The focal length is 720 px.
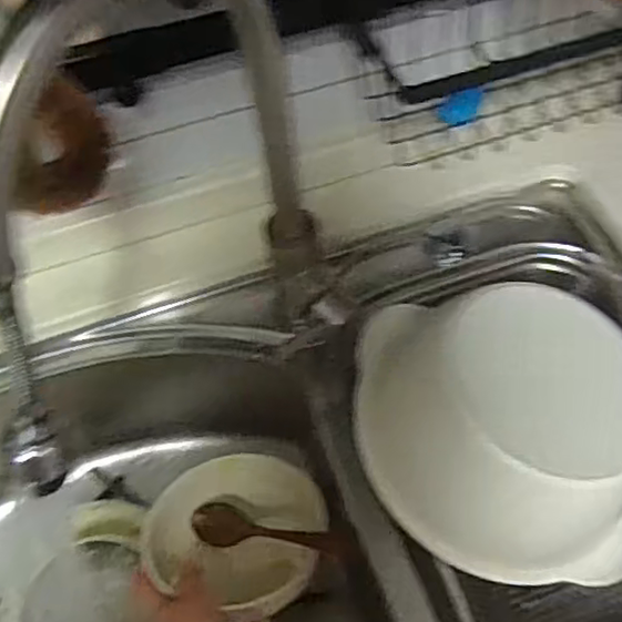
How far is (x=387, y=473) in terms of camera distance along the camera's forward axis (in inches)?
21.18

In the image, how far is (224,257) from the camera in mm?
749

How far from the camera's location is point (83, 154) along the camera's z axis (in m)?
0.487

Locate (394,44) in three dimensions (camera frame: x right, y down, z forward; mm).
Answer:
(64, -205, 544)

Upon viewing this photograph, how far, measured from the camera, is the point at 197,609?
0.512 meters

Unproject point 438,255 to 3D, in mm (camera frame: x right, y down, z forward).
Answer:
(122, -53, 681)

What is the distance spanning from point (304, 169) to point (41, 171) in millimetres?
245

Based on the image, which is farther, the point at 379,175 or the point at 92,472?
the point at 92,472

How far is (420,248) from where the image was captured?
683mm

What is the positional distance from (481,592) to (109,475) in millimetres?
411

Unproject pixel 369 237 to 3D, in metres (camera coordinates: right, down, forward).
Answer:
(0.056, -0.070, 0.681)

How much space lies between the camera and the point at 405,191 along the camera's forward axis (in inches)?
26.54

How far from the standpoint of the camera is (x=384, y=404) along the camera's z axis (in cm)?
56.9

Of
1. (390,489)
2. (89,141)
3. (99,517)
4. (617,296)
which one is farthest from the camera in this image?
(99,517)

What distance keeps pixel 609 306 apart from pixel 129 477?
52.1cm

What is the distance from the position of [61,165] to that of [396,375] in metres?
0.298

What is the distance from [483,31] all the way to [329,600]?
0.521m

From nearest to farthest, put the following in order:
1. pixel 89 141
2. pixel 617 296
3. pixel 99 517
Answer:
1. pixel 89 141
2. pixel 617 296
3. pixel 99 517

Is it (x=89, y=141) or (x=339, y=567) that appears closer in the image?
(x=89, y=141)

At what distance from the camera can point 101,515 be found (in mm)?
712

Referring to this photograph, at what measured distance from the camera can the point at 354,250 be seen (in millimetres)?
681

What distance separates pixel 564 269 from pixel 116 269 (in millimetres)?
408

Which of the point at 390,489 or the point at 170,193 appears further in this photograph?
the point at 170,193
